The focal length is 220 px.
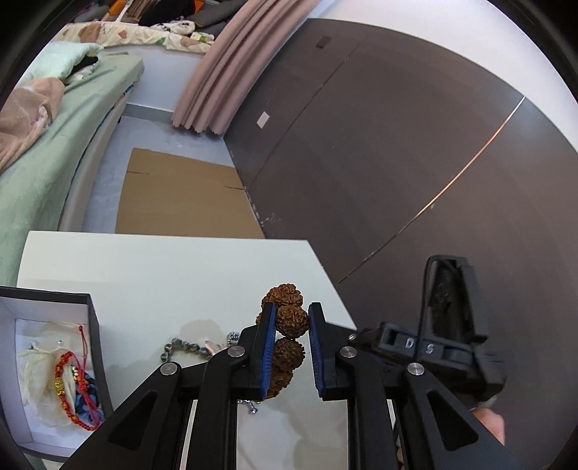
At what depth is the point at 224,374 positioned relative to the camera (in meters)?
0.065

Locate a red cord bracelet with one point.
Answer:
(69, 383)

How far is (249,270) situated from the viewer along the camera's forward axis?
0.943ft

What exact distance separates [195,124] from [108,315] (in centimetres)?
151.1

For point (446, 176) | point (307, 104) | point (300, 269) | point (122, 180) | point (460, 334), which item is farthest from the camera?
point (307, 104)

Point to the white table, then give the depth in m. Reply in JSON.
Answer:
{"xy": [152, 275], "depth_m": 0.200}

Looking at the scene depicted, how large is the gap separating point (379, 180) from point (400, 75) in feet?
1.498

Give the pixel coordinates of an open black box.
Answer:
[95,325]

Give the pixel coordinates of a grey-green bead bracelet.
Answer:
(182, 346)

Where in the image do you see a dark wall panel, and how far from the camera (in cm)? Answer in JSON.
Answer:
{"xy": [397, 145], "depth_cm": 60.5}

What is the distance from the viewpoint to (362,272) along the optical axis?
2.299 ft

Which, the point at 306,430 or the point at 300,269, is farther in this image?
the point at 300,269

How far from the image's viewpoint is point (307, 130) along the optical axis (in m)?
0.894

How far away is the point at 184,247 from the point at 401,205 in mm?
603

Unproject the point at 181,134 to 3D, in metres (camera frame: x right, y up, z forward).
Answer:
(-0.745, 0.796, 1.229)

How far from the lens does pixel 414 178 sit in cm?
57.1

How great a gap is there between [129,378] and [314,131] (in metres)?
0.996

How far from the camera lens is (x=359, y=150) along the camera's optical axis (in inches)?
27.97

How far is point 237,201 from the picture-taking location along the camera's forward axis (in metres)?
1.128

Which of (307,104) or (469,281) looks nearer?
(469,281)

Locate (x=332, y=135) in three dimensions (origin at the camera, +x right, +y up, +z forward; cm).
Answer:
(16.8, 46.6, 79.5)

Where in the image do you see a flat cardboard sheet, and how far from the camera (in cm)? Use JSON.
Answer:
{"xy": [181, 197], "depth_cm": 90.7}

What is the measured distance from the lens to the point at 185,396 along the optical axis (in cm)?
6.2
